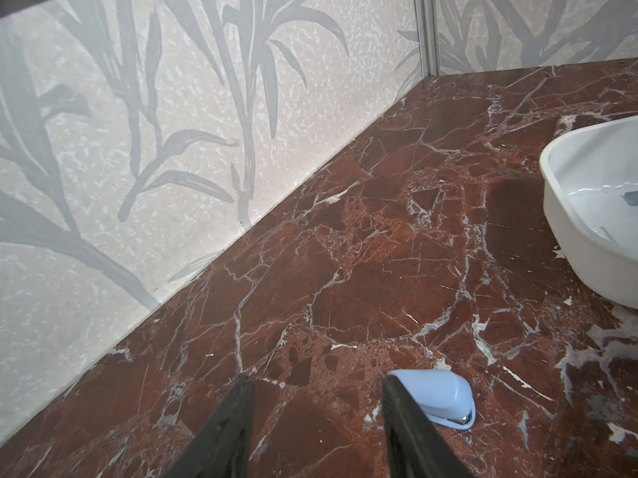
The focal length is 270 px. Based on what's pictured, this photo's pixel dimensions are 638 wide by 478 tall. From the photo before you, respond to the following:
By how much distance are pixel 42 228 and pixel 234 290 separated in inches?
10.10

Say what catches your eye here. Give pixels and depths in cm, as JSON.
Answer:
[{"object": "closed blue stapler", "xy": [433, 398], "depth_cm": 18.4}]

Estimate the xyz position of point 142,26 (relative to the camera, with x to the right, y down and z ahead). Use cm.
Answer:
(-23.4, -26.3, 35.2)

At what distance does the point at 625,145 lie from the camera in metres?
0.26

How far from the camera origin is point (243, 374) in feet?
0.96

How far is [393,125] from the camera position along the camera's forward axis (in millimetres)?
553

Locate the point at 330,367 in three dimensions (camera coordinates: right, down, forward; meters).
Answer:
(0.011, 0.117, 0.262)

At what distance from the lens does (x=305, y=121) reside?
0.54 meters

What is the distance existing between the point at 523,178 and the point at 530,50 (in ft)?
1.34

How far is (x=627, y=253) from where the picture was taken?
0.17 metres

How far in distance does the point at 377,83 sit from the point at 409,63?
0.403 ft

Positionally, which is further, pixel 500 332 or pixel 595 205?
pixel 595 205

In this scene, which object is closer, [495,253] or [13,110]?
[495,253]

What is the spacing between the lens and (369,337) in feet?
0.88

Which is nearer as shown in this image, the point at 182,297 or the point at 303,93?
the point at 182,297

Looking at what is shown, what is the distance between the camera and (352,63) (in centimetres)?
57.2

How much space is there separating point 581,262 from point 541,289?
0.04 metres

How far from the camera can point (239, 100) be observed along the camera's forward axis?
454 millimetres
